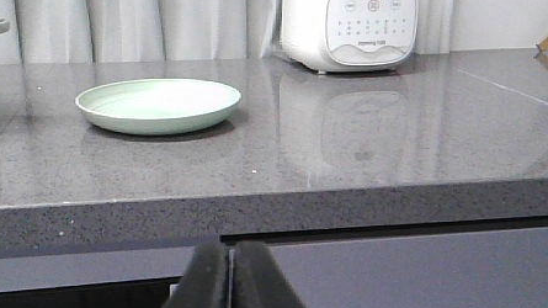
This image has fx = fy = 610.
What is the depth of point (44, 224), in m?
0.50
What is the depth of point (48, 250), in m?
0.52
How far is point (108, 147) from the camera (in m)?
0.63
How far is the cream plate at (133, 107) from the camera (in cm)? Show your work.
True size ≈ 17.9 cm
Edges: (79, 107), (234, 107)
Size in the image = 234 - 79 = 155 px
Distance from the camera = focal length * true size / size in the image = 610 * 17.9 / 155 = 70.4 cm
